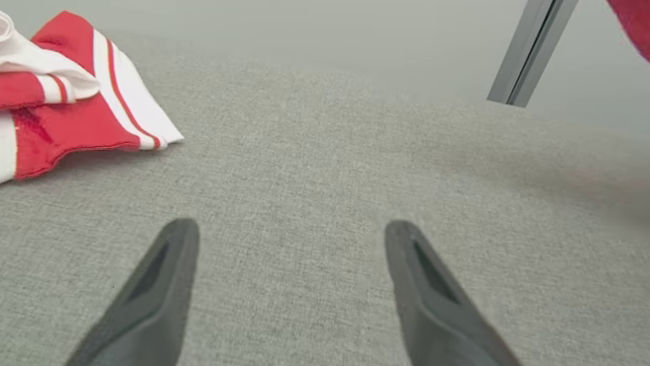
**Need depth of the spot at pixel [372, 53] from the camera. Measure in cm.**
About 73.4 centimeters

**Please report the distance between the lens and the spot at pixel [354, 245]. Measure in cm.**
About 24.0 centimeters

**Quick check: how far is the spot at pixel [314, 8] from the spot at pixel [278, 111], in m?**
About 0.417 meters

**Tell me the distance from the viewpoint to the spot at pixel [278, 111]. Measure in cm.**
About 34.5 centimeters

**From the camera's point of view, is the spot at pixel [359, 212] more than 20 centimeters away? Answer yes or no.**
Yes

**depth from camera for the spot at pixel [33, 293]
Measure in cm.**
About 19.2 centimeters

